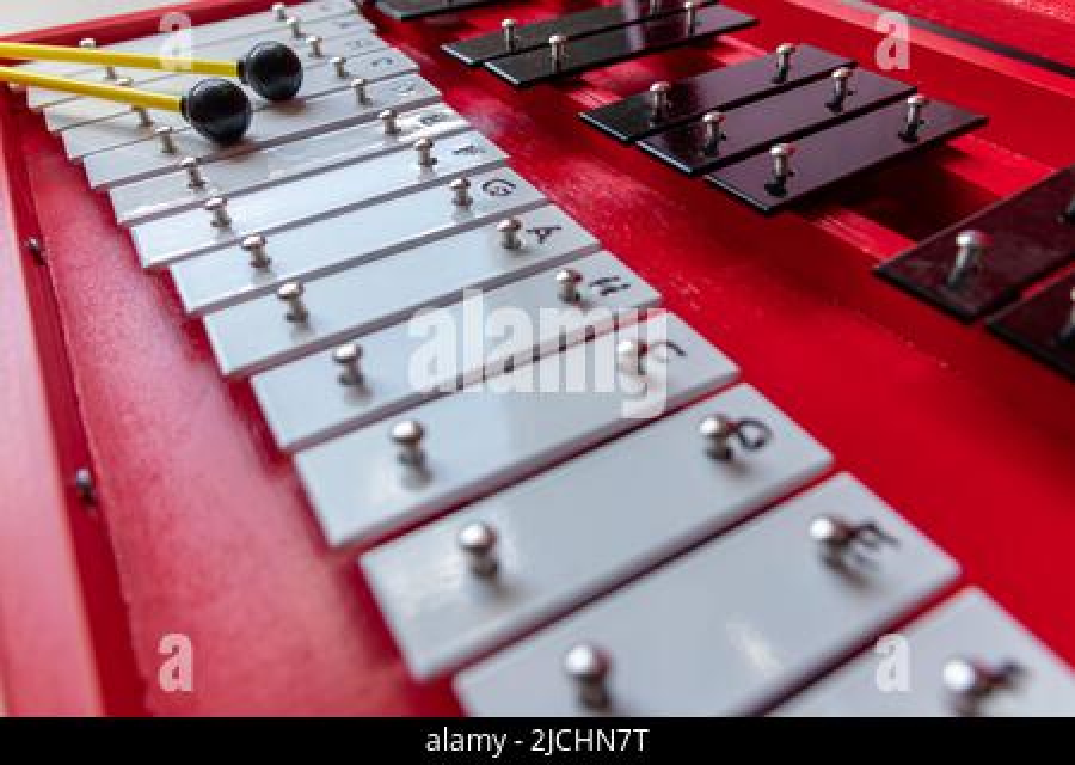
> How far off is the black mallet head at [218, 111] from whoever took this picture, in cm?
37.5 cm
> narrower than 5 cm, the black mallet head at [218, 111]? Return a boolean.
true
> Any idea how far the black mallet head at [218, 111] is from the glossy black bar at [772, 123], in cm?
15.1 cm
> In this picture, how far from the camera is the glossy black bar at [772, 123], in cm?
35.0 cm
